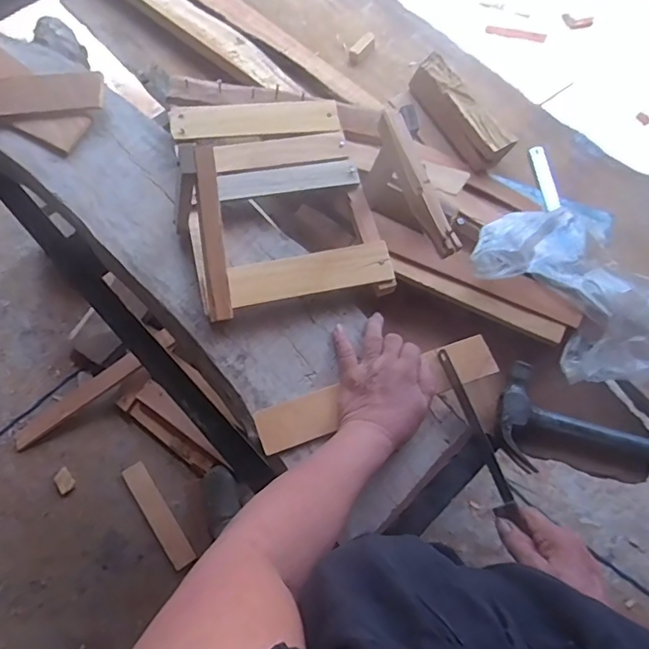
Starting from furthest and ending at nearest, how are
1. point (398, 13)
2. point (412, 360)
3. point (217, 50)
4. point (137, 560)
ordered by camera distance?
1. point (137, 560)
2. point (398, 13)
3. point (217, 50)
4. point (412, 360)

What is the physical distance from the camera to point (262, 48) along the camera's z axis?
762 mm

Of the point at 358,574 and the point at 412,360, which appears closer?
the point at 358,574

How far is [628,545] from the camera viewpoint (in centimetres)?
124.9

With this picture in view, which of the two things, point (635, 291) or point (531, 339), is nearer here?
point (635, 291)

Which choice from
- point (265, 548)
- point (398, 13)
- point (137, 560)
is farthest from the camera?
point (137, 560)

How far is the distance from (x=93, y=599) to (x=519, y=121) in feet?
4.255

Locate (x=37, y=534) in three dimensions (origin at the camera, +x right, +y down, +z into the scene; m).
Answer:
(-0.662, 0.483, 1.175)

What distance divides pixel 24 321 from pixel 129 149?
0.927 metres

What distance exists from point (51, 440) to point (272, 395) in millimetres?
949

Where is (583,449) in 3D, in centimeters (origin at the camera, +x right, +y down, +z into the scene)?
(30.0, 14.5, 59.2)

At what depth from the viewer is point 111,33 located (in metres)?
0.795

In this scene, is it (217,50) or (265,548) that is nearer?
(265,548)

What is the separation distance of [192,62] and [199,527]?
0.976 m

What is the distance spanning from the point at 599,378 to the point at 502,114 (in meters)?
0.436

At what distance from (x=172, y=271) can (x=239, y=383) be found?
0.155m

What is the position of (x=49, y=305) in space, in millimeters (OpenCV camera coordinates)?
(-742, -51, 1377)

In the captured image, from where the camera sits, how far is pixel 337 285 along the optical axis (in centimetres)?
55.9

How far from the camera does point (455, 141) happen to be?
2.238 feet

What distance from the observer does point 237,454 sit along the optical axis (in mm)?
601

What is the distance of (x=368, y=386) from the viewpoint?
51.2 cm

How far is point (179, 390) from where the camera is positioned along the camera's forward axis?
0.610 metres

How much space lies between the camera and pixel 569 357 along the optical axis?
59.2 cm
